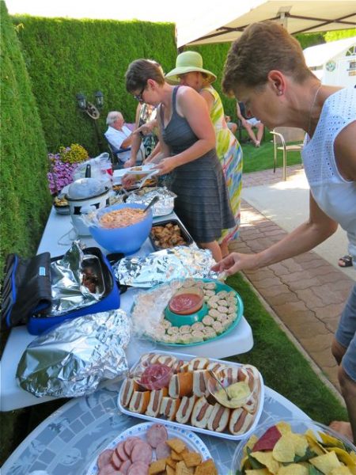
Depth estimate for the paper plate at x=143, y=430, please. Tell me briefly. Estimated at 3.9 feet.
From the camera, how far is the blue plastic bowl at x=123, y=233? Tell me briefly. The camera is 6.0 feet from the blue plastic bowl at x=123, y=233.
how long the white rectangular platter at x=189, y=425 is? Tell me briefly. I make the white rectangular platter at x=189, y=425 about 1.2 feet.
